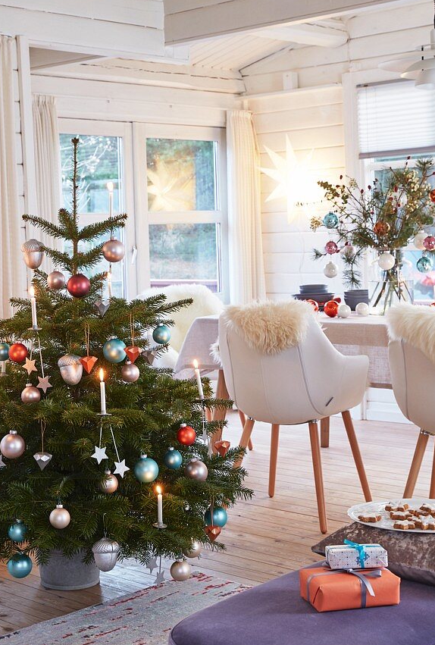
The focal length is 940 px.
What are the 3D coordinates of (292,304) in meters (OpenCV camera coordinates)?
(0.31, -0.08, 3.96)

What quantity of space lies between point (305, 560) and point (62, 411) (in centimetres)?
115

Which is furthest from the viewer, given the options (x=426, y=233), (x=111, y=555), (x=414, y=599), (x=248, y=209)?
(x=248, y=209)

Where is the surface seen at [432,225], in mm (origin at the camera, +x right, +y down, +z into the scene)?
(1085, -490, 4764)

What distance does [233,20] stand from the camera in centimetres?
453

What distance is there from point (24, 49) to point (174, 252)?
283 centimetres

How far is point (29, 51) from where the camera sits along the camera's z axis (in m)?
4.78

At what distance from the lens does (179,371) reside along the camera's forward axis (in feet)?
17.8

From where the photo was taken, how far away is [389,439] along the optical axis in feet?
19.1

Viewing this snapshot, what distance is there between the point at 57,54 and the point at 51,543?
8.91 feet

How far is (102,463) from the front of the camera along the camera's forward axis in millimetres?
3034

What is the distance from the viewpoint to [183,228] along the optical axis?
6935 millimetres

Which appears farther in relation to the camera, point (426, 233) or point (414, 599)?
point (426, 233)

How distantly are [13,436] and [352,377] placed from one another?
1.72 metres

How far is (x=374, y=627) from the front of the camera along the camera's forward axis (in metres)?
1.87

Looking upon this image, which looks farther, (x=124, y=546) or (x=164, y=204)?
(x=164, y=204)

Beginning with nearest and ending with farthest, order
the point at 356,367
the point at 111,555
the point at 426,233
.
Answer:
the point at 111,555 → the point at 356,367 → the point at 426,233

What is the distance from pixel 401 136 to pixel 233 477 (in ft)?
12.1

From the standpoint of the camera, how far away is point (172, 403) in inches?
125

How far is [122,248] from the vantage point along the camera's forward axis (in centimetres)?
322

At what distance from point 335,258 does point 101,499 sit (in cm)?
402

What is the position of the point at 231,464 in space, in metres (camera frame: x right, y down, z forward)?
(0.05, 0.50, 3.30)

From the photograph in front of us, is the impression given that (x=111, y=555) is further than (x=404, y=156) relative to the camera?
No
